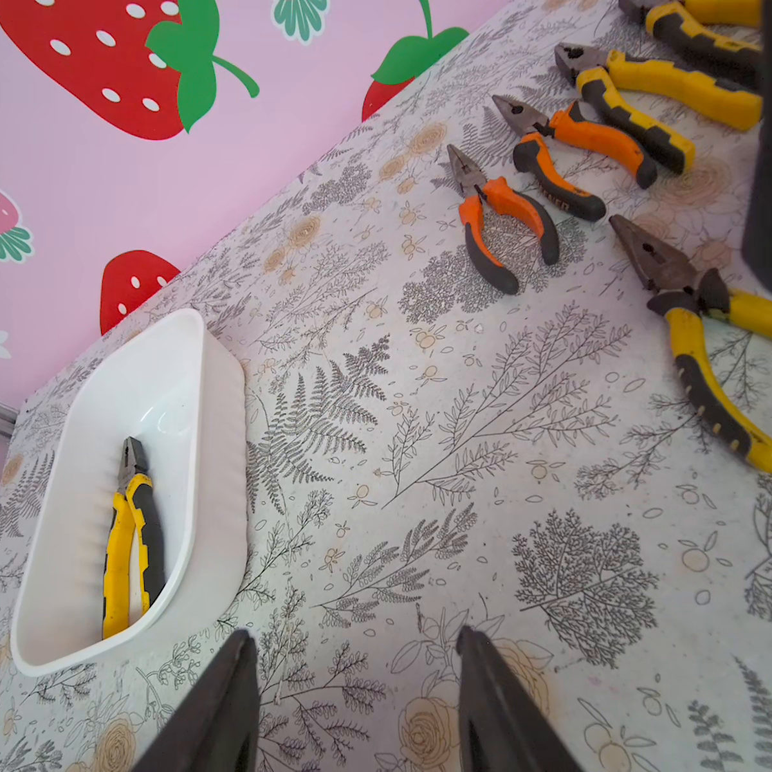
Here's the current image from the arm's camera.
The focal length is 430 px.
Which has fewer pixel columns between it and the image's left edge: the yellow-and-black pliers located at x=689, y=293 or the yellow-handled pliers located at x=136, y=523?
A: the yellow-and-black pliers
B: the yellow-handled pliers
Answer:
B
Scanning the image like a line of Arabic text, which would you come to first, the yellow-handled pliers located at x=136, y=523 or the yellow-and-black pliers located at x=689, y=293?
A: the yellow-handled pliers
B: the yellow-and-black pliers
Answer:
B
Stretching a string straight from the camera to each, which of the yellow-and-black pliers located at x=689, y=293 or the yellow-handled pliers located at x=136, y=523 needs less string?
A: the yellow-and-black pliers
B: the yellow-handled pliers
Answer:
A
